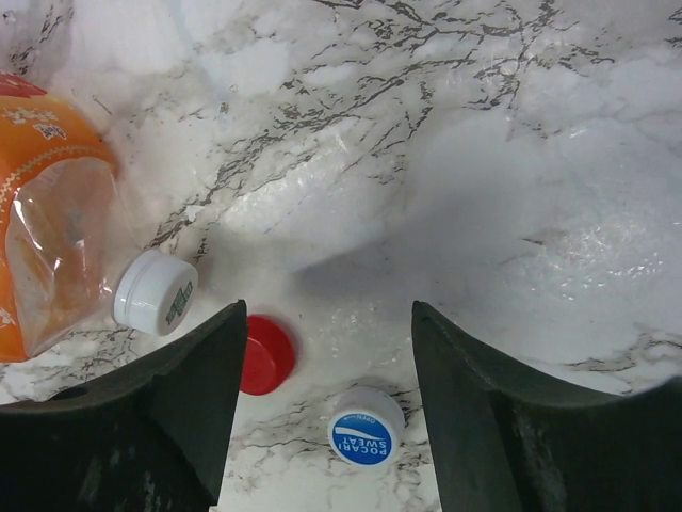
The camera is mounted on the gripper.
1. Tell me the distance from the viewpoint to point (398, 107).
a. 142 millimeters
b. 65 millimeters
a
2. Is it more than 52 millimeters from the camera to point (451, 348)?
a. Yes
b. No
a
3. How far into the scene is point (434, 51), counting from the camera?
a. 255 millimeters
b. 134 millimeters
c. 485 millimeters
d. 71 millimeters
b
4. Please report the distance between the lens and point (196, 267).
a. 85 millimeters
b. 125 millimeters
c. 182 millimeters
c
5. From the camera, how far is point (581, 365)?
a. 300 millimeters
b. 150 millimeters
b
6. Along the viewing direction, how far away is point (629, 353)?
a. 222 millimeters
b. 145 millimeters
b
